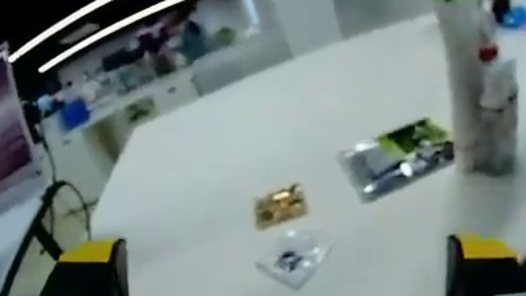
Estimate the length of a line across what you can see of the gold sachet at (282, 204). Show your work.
True size ≈ 6.5 cm
Endpoints: (256, 214), (304, 197)
Size in the image = √((304 - 256)² + (214 - 197)²) = 51 px
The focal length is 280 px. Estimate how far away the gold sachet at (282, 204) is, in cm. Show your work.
Distance from the camera = focal length × true size / size in the image = 280 × 6.5 / 51 = 35.7 cm
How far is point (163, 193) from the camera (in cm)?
47.2
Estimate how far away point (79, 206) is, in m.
2.192
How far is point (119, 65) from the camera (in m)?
4.464
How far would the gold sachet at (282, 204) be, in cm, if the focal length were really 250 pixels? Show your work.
Distance from the camera = focal length × true size / size in the image = 250 × 6.5 / 51 = 31.9 cm
